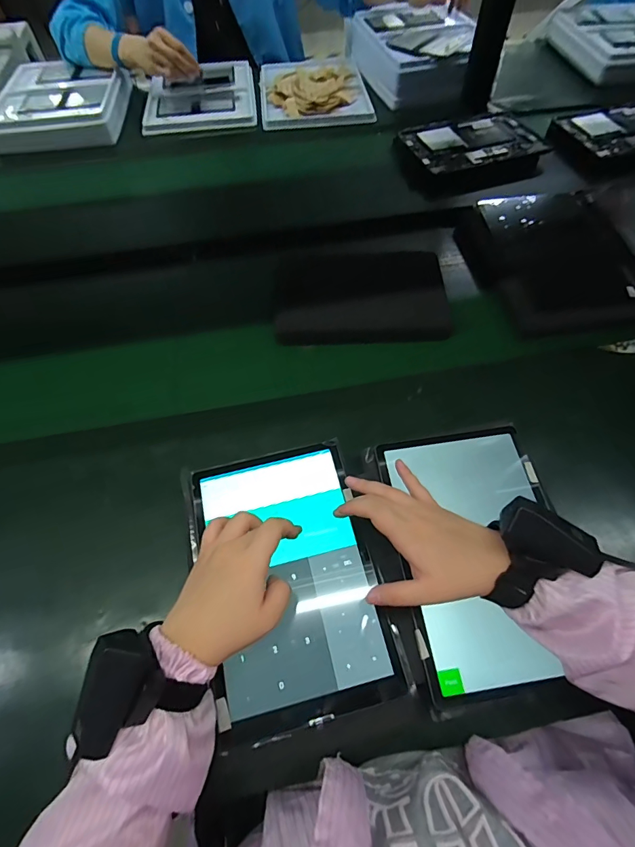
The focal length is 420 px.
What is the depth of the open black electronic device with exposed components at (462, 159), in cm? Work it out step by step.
Edges: (400, 166), (541, 139)
Actual span ≈ 28.5 cm
Span in pixels = √((541 − 400)² + (166 − 139)²) = 144 px
Depth = focal length × actual span ÷ span in pixels = 420 × 28.5 ÷ 144 = 83.1 cm
